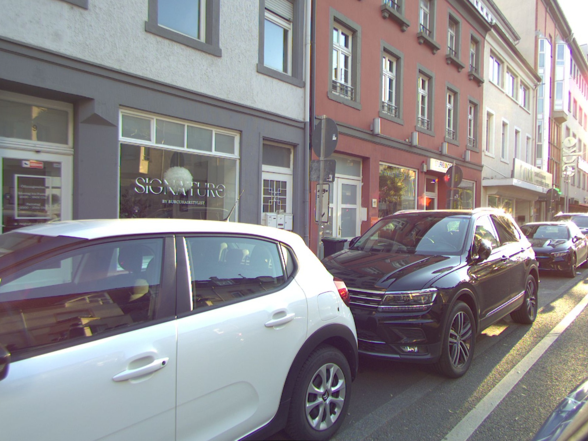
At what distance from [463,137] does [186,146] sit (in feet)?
42.0

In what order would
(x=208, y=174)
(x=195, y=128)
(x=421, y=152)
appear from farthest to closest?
1. (x=421, y=152)
2. (x=208, y=174)
3. (x=195, y=128)

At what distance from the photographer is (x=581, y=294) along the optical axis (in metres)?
7.39

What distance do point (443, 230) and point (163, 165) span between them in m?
7.85

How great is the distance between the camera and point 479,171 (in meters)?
16.7

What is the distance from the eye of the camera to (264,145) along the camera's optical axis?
7.89 metres

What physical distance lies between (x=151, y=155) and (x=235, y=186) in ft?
13.6

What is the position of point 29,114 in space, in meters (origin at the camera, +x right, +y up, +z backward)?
(-3.90, 1.51, -5.25)

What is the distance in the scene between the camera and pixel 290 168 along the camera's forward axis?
8.51 meters

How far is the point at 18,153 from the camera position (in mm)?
5144

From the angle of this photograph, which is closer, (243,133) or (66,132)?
(66,132)

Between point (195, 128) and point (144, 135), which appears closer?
point (144, 135)

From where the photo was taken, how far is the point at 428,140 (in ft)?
42.9

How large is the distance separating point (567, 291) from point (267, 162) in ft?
23.1

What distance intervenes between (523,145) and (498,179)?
700 cm

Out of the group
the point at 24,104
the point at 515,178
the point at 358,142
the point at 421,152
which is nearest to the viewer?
the point at 24,104

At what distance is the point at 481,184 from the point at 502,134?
3962 mm

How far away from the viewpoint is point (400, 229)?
582 cm

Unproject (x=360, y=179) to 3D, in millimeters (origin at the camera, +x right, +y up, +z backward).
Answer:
(1955, 1163, -10781)

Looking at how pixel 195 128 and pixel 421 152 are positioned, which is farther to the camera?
pixel 421 152

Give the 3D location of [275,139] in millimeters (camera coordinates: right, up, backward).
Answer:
(-414, 1719, -7958)

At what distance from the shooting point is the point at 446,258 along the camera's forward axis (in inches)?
153

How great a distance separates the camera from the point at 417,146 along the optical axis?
12357 millimetres
